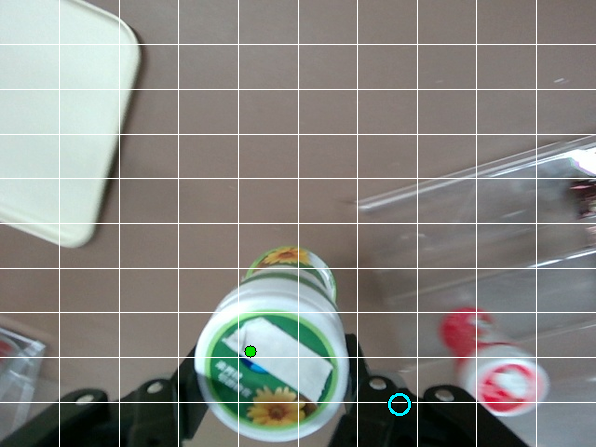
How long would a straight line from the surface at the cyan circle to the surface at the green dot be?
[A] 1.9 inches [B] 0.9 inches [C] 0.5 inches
A
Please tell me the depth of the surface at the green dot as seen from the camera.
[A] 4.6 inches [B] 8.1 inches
A
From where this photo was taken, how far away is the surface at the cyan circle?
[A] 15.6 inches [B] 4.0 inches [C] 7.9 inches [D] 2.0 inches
B
